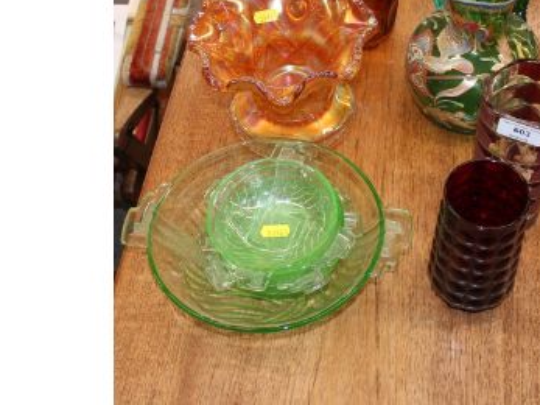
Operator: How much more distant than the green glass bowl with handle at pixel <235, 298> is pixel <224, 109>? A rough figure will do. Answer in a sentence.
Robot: Compared with the green glass bowl with handle at pixel <235, 298>, pixel <224, 109> is farther from the lens by 0.18 metres.
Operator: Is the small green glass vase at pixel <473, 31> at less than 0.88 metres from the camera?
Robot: No.
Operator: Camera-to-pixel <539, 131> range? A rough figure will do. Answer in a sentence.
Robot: The distance from the camera to pixel <539, 131> is 1.00 metres.
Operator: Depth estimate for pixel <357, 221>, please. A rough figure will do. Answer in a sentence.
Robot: The camera is separated from pixel <357, 221> by 1.10 metres.
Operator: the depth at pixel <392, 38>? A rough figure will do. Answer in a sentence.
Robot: The camera's distance to pixel <392, 38> comes out to 1.31 metres.
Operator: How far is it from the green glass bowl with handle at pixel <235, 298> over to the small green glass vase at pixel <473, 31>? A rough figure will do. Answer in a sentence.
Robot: From the green glass bowl with handle at pixel <235, 298> to the small green glass vase at pixel <473, 31> it is 0.34 metres.
